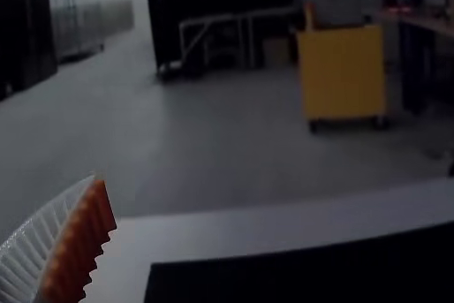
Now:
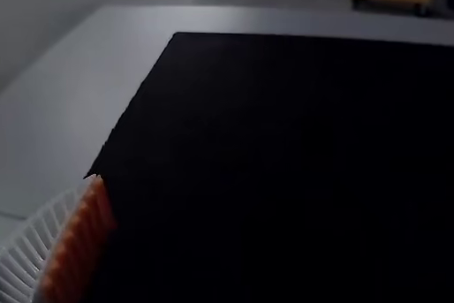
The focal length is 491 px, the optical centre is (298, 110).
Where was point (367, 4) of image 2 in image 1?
[325, 126]
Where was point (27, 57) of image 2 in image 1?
[6, 219]
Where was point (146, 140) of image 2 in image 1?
out of view
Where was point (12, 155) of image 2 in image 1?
out of view
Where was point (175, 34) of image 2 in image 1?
[152, 266]
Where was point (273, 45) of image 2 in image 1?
[242, 271]
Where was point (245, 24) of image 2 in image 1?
[212, 242]
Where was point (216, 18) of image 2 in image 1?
[185, 237]
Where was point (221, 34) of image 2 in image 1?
[193, 261]
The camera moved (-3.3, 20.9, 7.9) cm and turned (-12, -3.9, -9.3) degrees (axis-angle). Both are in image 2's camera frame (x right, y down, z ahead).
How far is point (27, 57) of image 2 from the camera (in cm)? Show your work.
Match in image 1: (6, 219)
Lens distortion: too large to triangulate
Depth by eye ≈ 282.2 cm
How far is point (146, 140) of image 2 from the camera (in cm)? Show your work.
Match in image 1: out of view, so can't triangulate
Depth by eye ≈ 53.1 cm
